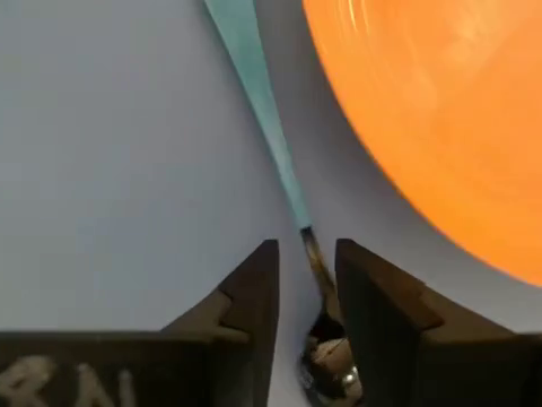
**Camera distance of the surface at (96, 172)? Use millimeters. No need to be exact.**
It's about 139 mm away.

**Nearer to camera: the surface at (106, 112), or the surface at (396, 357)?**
The surface at (396, 357) sits closer.

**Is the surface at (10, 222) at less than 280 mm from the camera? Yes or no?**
yes

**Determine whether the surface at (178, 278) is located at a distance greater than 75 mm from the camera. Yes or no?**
yes

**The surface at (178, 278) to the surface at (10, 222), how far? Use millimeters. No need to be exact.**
Looks like 66 mm.

